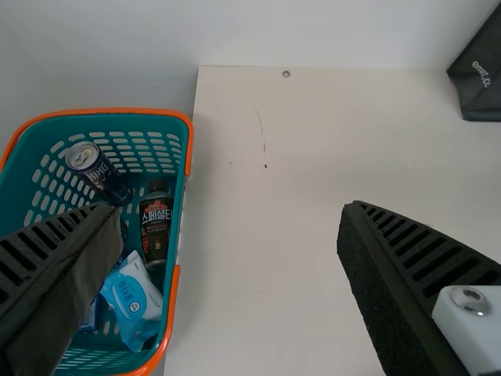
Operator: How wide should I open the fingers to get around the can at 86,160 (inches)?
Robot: Approximately 2.0 inches
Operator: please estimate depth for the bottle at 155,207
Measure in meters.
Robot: Approximately 0.539 meters
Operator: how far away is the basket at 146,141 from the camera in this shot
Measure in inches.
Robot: Approximately 21.4 inches
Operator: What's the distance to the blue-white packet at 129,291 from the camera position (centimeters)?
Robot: Approximately 48.9 centimeters
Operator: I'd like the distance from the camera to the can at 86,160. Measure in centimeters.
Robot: Approximately 48.7 centimeters
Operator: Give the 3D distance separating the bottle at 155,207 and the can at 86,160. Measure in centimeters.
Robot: Approximately 13.4 centimeters
